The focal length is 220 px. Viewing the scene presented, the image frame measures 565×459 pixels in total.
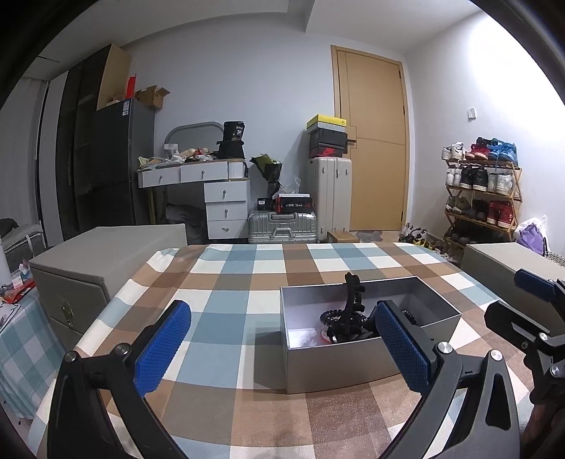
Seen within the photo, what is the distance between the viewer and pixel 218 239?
1.741 meters

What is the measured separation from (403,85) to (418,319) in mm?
2758

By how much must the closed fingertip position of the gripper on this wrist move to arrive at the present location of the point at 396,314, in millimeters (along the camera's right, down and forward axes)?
(53, -1, -43)

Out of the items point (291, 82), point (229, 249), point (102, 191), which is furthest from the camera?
point (291, 82)

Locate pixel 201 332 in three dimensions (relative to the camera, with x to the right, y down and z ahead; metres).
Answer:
(-0.102, 0.114, 0.242)

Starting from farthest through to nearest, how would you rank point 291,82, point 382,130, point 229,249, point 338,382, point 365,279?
point 382,130 → point 291,82 → point 229,249 → point 365,279 → point 338,382

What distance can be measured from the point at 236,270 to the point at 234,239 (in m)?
1.395

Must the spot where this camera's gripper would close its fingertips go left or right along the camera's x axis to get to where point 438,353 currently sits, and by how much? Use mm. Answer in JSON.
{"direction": "right", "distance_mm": 58}

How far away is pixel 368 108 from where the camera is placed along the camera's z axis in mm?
1877

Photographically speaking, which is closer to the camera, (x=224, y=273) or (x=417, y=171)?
(x=224, y=273)

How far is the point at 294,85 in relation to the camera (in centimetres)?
176.5

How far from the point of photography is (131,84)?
137.4 cm

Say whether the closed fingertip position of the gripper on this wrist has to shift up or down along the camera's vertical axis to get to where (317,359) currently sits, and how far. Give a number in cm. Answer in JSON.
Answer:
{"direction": "down", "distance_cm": 5.7}

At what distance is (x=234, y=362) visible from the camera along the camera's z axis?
0.201 meters

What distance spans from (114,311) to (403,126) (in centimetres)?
274.4

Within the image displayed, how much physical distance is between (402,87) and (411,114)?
0.365 metres

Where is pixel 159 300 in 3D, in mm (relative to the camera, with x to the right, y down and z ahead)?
(-199, 94, 300)

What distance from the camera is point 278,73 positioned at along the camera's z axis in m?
1.711

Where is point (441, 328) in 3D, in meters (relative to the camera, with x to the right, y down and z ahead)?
(0.154, 0.084, 0.156)

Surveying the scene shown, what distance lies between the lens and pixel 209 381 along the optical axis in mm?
172

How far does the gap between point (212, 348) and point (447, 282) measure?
0.426 metres

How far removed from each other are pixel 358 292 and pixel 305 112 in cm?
212.3

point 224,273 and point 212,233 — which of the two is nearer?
point 224,273

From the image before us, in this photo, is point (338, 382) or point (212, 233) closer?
point (338, 382)

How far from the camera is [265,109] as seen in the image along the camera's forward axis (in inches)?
72.02

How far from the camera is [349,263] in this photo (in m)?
0.449

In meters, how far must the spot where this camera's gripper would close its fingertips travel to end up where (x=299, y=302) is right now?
0.116
